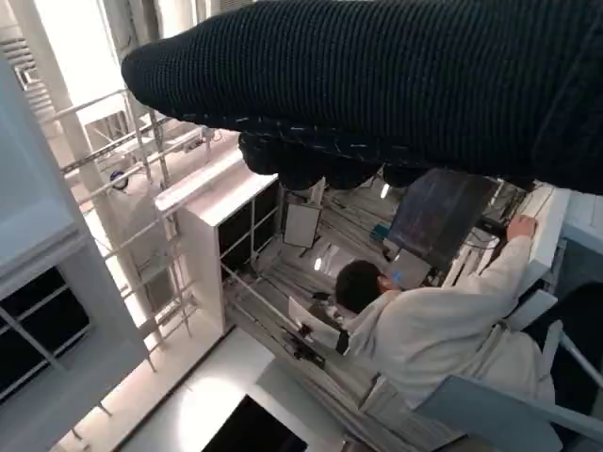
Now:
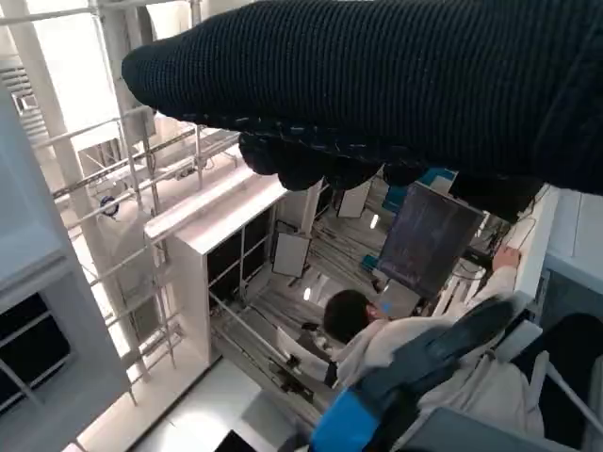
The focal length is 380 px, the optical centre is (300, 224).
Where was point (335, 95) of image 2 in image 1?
on the gripper
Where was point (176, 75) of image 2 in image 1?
on the gripper
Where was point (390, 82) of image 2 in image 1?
on the gripper
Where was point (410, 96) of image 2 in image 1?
on the gripper
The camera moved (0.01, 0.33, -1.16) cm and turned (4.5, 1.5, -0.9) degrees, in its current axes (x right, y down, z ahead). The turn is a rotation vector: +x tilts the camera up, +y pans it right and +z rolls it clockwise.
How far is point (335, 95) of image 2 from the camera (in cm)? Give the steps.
Match in image 1: it moves with the camera, so can't triangulate
Depth by eye ~ 6.6 cm
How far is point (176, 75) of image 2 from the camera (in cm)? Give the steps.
Match in image 1: it moves with the camera, so can't triangulate
Depth by eye ~ 7.8 cm
